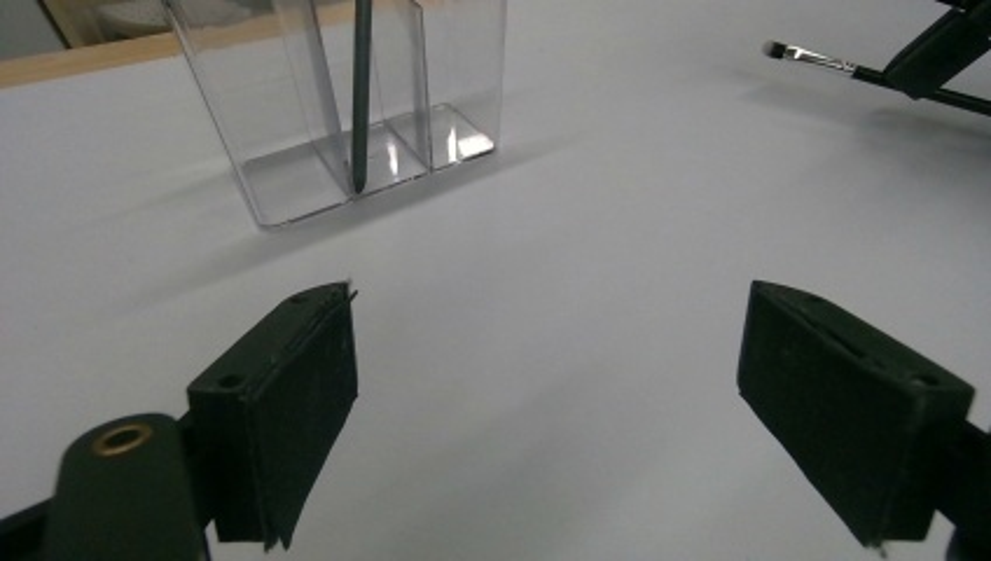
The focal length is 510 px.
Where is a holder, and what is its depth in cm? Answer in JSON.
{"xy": [286, 59], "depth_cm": 18.2}
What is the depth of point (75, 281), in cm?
20.3
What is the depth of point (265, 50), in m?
0.176
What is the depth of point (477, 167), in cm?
26.3
